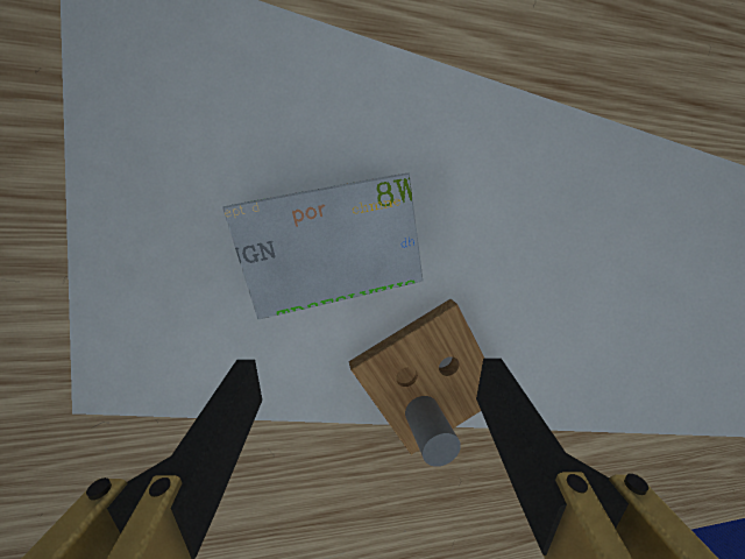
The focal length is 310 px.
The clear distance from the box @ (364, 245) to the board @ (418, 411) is 0.033 m.
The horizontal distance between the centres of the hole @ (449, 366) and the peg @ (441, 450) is 0.036 m.
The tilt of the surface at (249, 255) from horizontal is 0 degrees.
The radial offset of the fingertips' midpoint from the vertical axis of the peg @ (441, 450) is 0.078 m.
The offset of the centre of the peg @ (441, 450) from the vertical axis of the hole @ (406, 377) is 0.029 m.
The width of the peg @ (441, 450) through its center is 0.023 m.
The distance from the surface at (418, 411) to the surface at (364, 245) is 0.112 m.
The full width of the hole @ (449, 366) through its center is 0.014 m.
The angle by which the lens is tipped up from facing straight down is 20 degrees.
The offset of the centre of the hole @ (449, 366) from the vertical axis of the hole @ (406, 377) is 0.029 m.
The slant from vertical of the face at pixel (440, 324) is 89 degrees.
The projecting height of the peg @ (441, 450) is 0.033 m.
